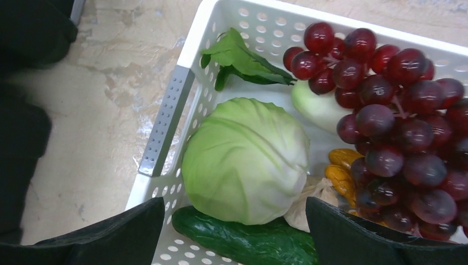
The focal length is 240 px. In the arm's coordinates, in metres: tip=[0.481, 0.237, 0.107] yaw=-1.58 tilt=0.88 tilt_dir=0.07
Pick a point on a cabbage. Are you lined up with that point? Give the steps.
Cabbage: pixel (245, 159)
Spot straight below the gripper: (235, 194)
Gap right in the image ≈ 0.007 m
Gap up in the image ≈ 0.021 m
Image right, in the arm's axes = (cos(yaw), sin(yaw)) = (cos(-1.58), sin(-1.58)) = (-0.009, -1.000)
Image up, in the arm's axes = (-sin(yaw), cos(yaw)) = (1.000, -0.009)
Move = gap right × image right + gap up × image up = 0.007 × (-0.009, -1.000) + 0.021 × (1.000, -0.009) = (0.021, -0.007) m
New position = tip + move = (0.481, 0.237) + (0.021, -0.007) = (0.502, 0.230) m
Distance to move = √(0.021² + (-0.007)²) = 0.022 m
Lined up (within 0.02 m)? 0.022 ≥ 0.02, so no
